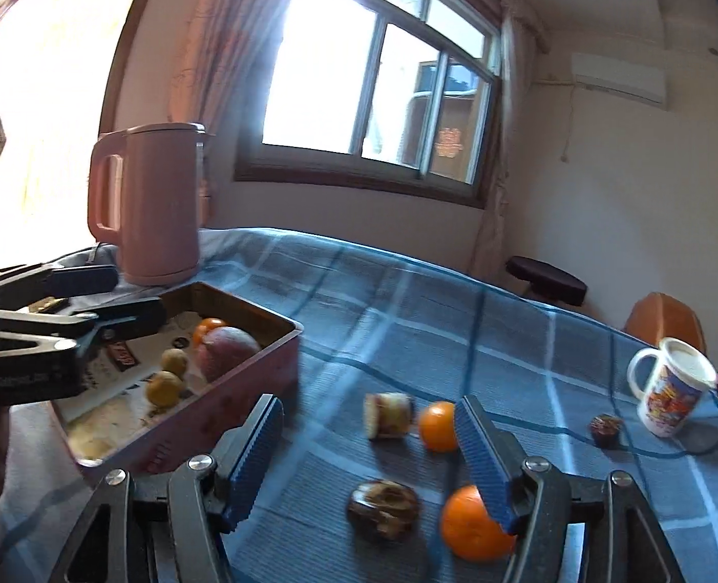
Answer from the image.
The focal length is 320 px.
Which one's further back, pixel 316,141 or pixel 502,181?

pixel 502,181

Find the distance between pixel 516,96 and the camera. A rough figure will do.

1.7 m

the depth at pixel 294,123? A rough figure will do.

1.2 m

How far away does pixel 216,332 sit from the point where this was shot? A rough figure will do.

0.2 m

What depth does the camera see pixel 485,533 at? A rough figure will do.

0.1 m

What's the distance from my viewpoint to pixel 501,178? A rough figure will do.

2.1 m

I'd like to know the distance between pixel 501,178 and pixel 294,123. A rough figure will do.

1.6 m

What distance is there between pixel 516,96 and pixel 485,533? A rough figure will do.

2.5 m

